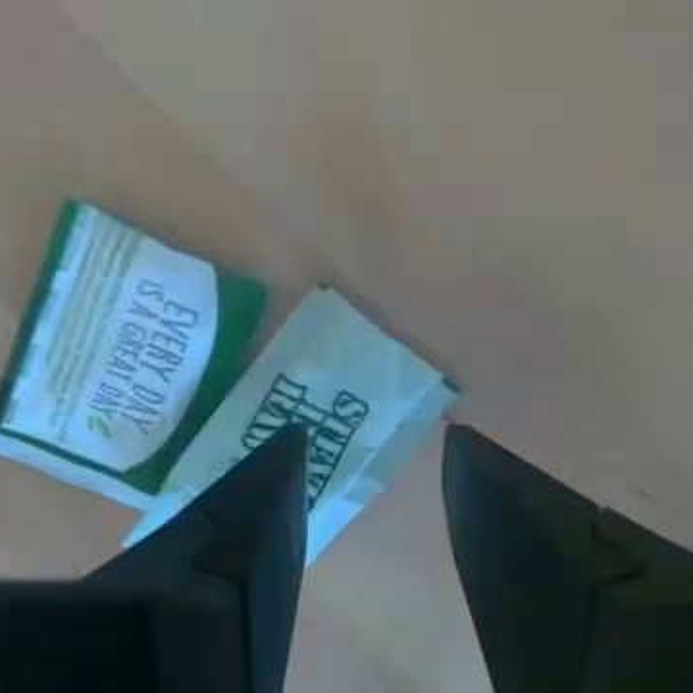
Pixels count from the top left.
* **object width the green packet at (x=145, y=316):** 41 mm.
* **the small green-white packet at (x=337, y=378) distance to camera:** 121 mm.
